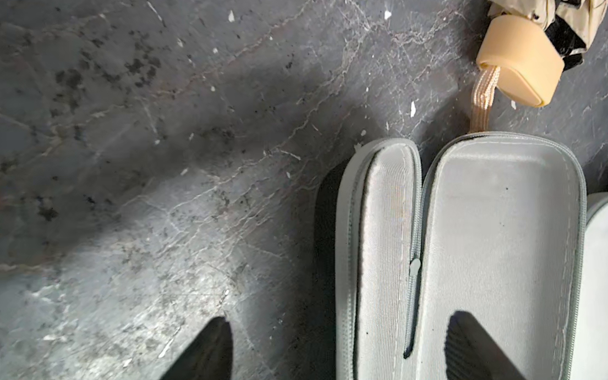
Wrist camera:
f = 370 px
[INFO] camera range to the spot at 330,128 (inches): 6.2
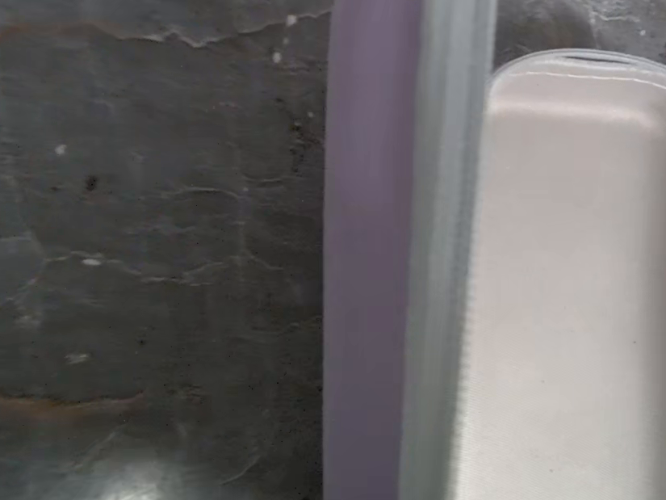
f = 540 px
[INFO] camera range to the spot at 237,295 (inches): 5.3
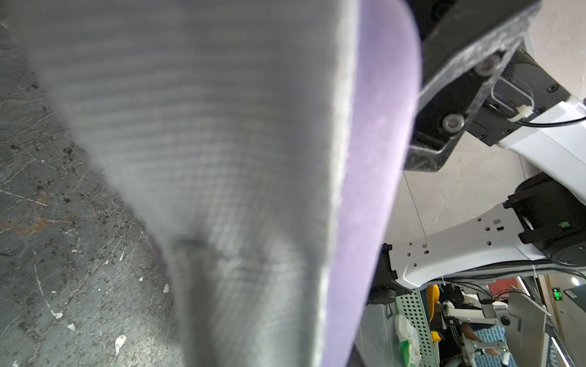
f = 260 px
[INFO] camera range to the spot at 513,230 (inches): 14.0
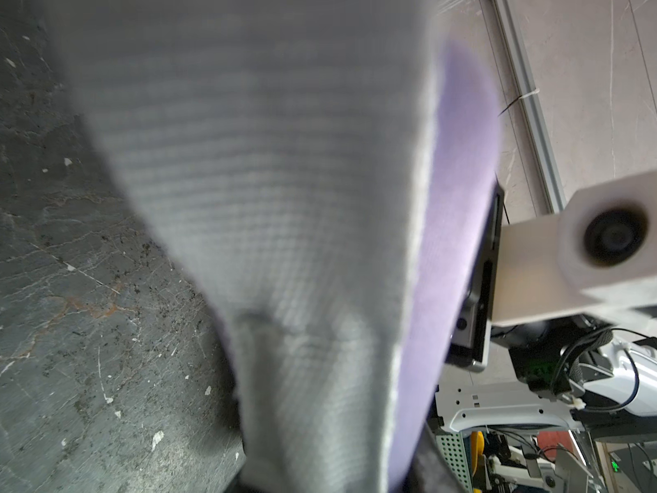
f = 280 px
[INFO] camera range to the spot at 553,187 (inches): 23.9
